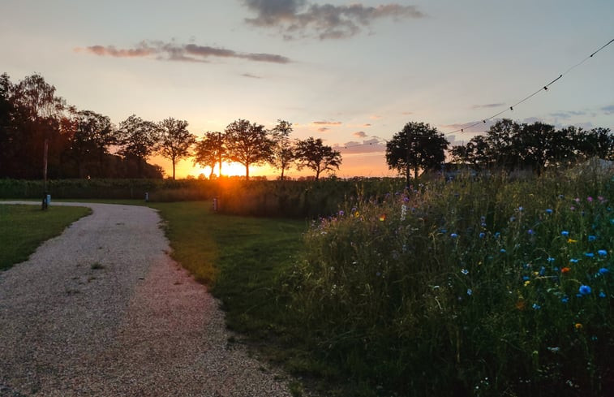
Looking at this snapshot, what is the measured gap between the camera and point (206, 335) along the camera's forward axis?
4418 millimetres

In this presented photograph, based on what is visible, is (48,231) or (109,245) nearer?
(109,245)

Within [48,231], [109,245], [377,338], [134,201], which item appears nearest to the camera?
[377,338]

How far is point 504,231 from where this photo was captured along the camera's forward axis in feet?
16.2

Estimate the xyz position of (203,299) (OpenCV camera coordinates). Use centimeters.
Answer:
(-156, 154, 576)

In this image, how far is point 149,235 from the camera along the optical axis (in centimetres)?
1238

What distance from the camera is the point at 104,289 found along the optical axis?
627 centimetres

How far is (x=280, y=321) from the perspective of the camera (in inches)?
190

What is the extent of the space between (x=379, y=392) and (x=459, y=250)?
74.5 inches

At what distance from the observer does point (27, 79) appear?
5088 cm

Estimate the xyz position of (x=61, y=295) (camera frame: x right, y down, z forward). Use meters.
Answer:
(-3.83, 1.50, 5.93)

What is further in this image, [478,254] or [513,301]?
[478,254]

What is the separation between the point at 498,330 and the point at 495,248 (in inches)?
44.8

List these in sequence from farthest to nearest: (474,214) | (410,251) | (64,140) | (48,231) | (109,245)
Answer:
1. (64,140)
2. (48,231)
3. (109,245)
4. (474,214)
5. (410,251)

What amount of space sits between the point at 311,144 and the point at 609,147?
5238 cm

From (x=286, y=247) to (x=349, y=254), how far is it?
154 inches

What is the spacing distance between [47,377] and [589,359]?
4.51 meters

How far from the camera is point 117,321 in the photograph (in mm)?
4848

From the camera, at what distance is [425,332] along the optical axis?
12.1 feet

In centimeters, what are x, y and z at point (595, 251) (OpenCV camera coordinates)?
(295, 54, 389)

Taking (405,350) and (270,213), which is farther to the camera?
(270,213)

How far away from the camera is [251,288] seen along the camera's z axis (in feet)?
20.5

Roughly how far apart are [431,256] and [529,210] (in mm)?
2011
